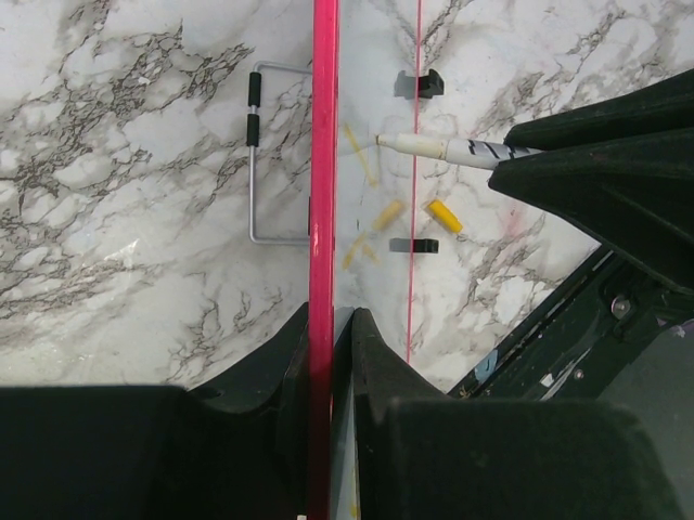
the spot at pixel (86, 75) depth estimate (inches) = 12.5
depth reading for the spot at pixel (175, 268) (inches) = 13.7
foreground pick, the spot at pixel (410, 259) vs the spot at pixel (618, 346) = spot at pixel (410, 259)
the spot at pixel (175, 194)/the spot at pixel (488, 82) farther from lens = spot at pixel (488, 82)
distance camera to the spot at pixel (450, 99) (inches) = 16.6
